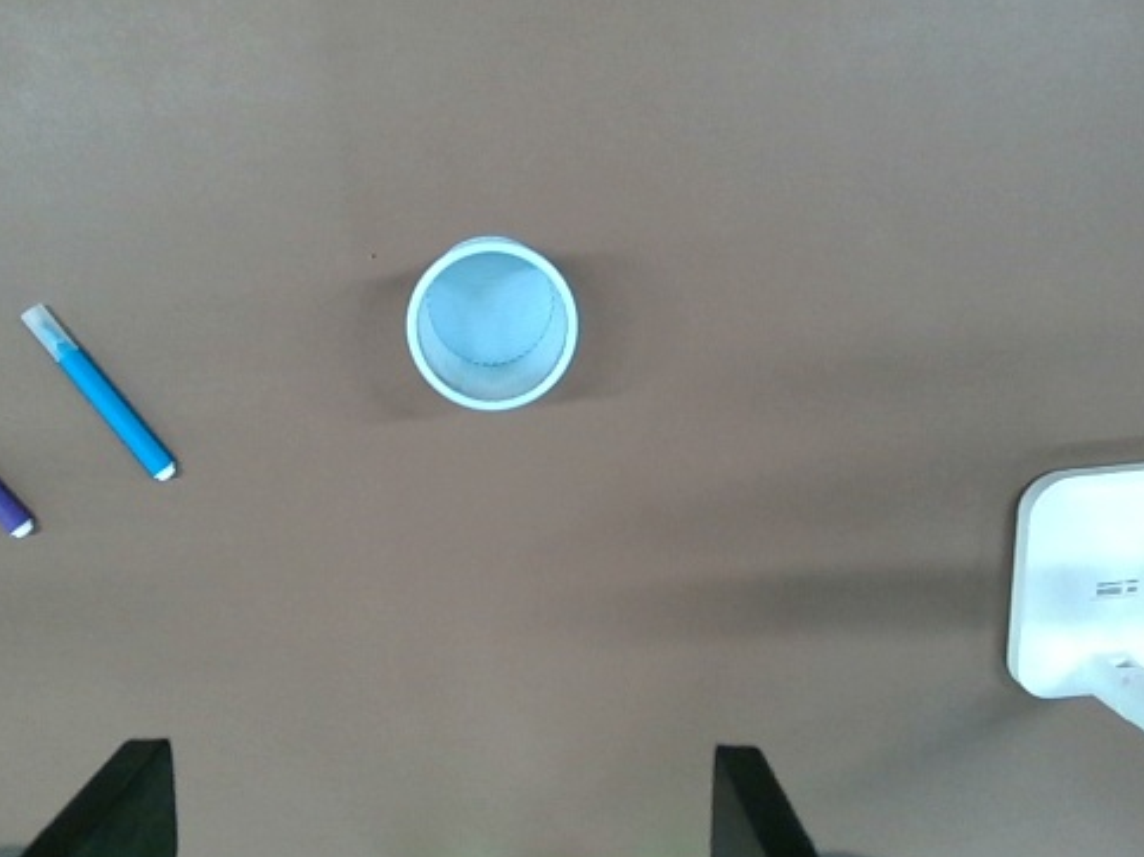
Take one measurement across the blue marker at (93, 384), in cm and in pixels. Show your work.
Physical span ≈ 13.6 cm
Edge pixels: (29, 308), (171, 477)
Span in the image = √((171 - 29)² + (477 - 308)²) = 221 px
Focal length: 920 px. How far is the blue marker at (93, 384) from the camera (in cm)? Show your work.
Distance from the camera = focal length × physical span / span in the image = 920 × 13.6 / 221 = 56.6 cm
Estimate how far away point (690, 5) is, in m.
0.533
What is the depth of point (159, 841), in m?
0.144
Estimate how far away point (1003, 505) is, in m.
0.626
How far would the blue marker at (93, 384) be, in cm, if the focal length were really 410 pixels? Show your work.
Distance from the camera = focal length × physical span / span in the image = 410 × 13.6 / 221 = 25.2 cm
